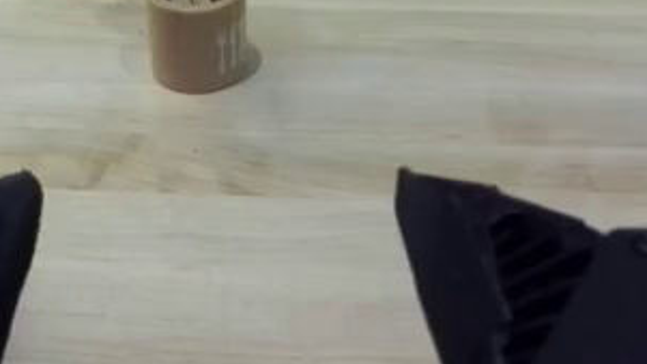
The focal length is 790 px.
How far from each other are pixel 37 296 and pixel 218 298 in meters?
0.081

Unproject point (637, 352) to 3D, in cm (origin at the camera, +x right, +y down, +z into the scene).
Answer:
(4.5, 2.4, 12.4)

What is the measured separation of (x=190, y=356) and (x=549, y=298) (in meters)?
0.218

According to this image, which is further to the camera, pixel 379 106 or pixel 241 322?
pixel 379 106

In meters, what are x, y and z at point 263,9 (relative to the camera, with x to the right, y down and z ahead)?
(-0.041, -0.117, 0.527)

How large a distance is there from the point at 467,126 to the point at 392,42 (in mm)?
89

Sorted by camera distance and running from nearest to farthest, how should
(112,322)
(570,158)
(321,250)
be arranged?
(112,322) → (321,250) → (570,158)

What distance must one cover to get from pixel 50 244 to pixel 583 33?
14.26 inches

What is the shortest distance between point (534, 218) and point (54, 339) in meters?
0.238

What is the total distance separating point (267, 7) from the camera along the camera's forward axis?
529 millimetres

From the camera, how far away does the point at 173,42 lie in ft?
1.416

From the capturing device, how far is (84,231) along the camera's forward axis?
1.225ft

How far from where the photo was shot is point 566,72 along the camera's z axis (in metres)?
0.497

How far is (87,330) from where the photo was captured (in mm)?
333

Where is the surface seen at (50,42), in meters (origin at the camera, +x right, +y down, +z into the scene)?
(-0.176, -0.090, 0.485)

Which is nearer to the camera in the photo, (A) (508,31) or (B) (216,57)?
(B) (216,57)

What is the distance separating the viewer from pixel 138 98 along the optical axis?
450 mm

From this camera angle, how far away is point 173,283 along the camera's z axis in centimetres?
35.6

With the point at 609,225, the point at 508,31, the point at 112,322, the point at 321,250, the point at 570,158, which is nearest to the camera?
the point at 112,322

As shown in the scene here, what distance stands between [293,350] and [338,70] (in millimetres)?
202

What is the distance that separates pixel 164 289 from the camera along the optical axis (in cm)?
35.2

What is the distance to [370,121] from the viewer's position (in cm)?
45.1

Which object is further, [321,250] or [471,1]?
[471,1]
